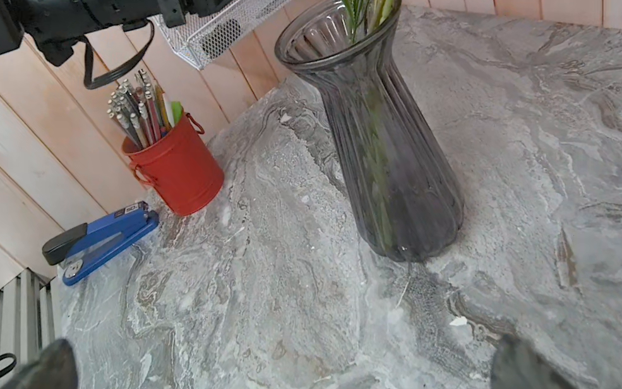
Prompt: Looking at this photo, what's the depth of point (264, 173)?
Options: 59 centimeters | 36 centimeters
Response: 59 centimeters

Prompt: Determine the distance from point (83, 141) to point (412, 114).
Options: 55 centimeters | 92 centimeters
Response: 55 centimeters

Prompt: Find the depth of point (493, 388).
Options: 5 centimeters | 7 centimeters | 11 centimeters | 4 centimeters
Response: 11 centimeters

